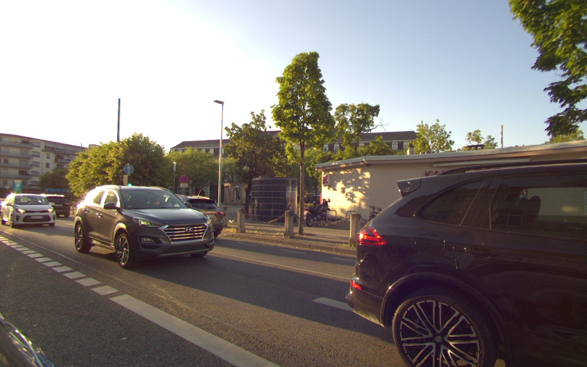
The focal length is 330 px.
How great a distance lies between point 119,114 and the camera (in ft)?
105

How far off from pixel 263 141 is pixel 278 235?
11.0 m

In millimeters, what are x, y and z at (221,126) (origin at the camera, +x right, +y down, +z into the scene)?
(-4315, -3340, 19517)

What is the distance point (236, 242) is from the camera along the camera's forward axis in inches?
463

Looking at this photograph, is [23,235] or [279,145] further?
[279,145]

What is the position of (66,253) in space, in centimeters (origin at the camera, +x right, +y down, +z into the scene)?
(-558, 168, 796)

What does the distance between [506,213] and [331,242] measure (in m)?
8.90

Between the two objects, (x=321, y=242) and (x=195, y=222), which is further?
(x=321, y=242)

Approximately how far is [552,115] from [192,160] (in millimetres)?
76643

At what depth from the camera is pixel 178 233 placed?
652 cm

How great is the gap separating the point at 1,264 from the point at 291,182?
14.3 meters

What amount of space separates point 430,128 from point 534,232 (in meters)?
34.4

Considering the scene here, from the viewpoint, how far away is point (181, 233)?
657cm

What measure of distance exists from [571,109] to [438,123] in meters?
28.7

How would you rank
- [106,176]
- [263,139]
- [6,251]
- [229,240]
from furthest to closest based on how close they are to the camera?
1. [106,176]
2. [263,139]
3. [229,240]
4. [6,251]

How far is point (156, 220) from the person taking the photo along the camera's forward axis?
6.19 m

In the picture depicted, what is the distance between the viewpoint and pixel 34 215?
14.7 meters

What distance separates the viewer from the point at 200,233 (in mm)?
6855

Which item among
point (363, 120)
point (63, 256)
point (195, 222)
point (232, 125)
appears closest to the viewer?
point (195, 222)

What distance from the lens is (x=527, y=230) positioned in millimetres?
2267

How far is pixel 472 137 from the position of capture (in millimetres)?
39623

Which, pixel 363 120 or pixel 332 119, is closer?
pixel 332 119

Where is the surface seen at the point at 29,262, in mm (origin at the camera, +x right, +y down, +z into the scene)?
(-5702, 1661, 6969)
